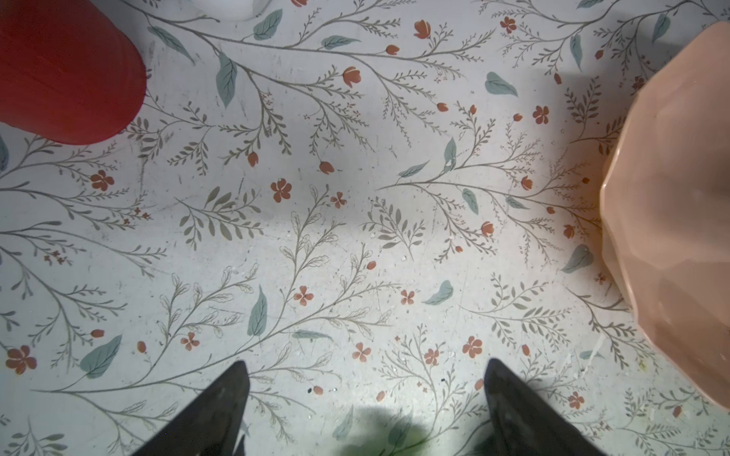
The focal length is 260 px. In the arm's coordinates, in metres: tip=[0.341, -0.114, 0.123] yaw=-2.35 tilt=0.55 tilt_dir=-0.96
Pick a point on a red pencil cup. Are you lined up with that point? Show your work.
Red pencil cup: pixel (68, 72)
Going straight down, the gripper lands at: (347, 308)
Error right in the image ≈ -0.161 m
Error up in the image ≈ 0.137 m
Image right, in the arm's axes = (cos(yaw), sin(yaw)) = (cos(-2.35), sin(-2.35)) = (-0.703, -0.711)
Image up, in the arm's axes = (-sin(yaw), cos(yaw)) = (0.711, -0.703)
Move = error right * image right + error up * image up = -0.161 * (-0.703, -0.711) + 0.137 * (0.711, -0.703) = (0.211, 0.018) m
Target = tip + move = (0.341, -0.114) + (0.211, 0.018) = (0.552, -0.096) m
Length of the move = sqrt(0.211^2 + 0.018^2) = 0.212 m
Lined up (within 0.02 m)? 0.212 >= 0.02, so no
